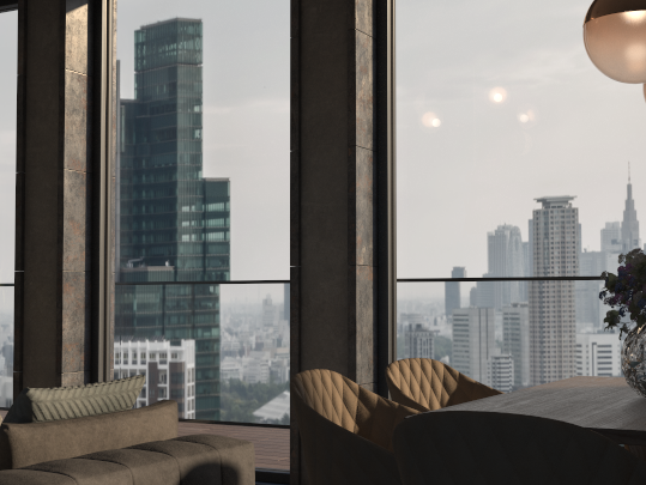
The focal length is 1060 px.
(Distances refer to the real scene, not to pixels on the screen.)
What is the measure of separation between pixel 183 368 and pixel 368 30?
219 centimetres

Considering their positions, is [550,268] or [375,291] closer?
[550,268]

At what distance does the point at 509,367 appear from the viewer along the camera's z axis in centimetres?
522

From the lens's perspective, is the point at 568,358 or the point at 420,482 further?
the point at 568,358

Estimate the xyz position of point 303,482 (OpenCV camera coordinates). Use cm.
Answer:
(-10, 123, 542)

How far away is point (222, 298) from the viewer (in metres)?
6.02

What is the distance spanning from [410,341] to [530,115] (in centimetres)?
130

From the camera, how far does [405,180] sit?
5.53m

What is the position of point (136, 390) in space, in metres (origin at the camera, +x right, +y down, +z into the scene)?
(-0.59, 0.47, 3.31)

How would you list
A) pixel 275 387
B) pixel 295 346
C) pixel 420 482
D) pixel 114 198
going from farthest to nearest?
1. pixel 114 198
2. pixel 275 387
3. pixel 295 346
4. pixel 420 482

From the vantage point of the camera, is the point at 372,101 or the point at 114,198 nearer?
the point at 372,101

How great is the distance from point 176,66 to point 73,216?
1081 millimetres

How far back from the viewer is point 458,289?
17.6ft

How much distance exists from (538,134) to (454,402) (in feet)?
7.07

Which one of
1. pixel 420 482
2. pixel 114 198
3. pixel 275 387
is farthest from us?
pixel 114 198

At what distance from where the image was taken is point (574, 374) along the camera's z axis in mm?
5071

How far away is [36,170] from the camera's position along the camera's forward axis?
636cm

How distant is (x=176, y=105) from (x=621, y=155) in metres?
2.60

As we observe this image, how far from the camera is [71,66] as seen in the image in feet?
20.7

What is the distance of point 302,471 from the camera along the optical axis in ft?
17.8

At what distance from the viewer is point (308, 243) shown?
547cm

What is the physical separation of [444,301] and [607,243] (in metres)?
0.87

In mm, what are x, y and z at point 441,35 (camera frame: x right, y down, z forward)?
(611, -1068, 5476)
